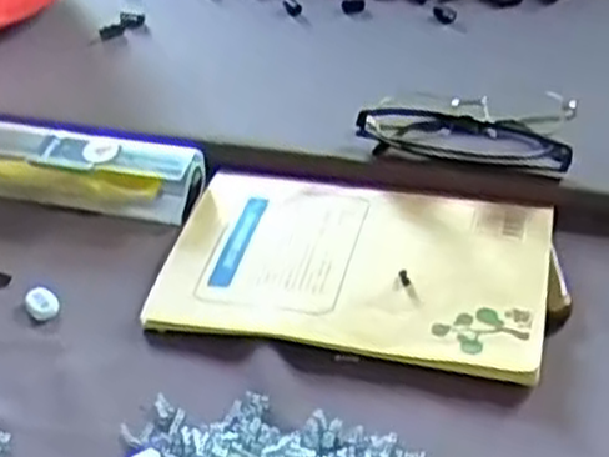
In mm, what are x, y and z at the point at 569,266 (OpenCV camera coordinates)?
(150, 21, 554)

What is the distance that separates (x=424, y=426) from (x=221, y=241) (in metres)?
0.167

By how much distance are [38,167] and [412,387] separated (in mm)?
274

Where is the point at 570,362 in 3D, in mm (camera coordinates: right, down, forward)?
(136, 68, 501)

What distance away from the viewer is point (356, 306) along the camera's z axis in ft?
1.717

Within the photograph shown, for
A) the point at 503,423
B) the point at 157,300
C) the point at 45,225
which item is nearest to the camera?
the point at 503,423

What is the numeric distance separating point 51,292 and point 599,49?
17.80 inches

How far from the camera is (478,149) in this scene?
61.4 centimetres

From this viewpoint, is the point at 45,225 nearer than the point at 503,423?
No

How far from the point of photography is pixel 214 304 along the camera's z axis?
1.754 feet

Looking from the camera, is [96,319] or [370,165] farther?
[370,165]

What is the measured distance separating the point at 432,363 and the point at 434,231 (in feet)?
0.328

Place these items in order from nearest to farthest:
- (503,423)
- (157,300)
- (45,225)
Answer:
(503,423), (157,300), (45,225)

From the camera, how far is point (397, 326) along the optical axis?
0.507m

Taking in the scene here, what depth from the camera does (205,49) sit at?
816 millimetres

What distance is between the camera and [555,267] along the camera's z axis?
0.543 metres

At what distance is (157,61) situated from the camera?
79.0 cm

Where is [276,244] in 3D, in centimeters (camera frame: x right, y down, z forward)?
(-1.6, 0.9, 56.7)

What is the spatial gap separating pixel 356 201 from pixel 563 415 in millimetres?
184

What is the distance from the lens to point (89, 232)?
1.977 ft

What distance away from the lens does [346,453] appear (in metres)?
0.448

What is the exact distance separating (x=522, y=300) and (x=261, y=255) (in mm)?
147

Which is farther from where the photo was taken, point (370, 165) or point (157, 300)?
point (370, 165)
